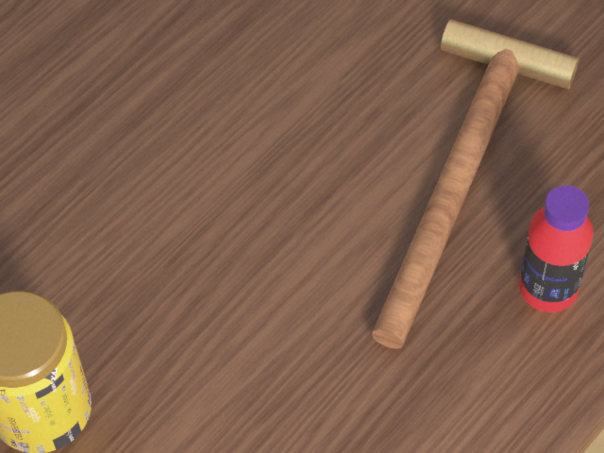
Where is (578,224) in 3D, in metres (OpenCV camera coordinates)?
(0.194, -0.002, 1.140)

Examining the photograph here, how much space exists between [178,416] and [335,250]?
18.1 centimetres

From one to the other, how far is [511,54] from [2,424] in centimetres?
50.5

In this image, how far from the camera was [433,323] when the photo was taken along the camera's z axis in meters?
1.228

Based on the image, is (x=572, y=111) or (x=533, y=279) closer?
(x=533, y=279)

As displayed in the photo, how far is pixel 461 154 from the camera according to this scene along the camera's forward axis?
4.185ft

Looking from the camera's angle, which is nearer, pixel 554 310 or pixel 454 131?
pixel 554 310

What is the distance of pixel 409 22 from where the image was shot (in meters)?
1.377

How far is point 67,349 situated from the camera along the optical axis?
3.626ft

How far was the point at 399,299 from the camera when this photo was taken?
47.62 inches

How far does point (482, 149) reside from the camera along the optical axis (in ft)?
4.218

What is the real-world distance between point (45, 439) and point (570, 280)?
0.395 m

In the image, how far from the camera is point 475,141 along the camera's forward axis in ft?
4.208

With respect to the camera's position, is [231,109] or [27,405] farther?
[231,109]

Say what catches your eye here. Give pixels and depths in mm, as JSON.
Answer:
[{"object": "bottle", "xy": [557, 250], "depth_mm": 1158}]

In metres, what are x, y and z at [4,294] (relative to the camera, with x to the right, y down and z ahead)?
(-0.202, 0.046, 1.109)

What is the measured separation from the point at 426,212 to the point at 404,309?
88 millimetres

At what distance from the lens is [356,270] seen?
4.110 feet
